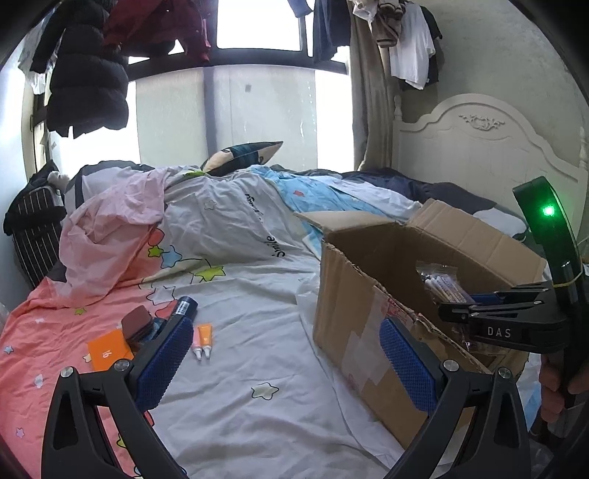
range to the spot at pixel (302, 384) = 25.2 cm
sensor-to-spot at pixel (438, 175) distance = 116.4 cm
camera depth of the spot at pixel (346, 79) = 125.5 cm
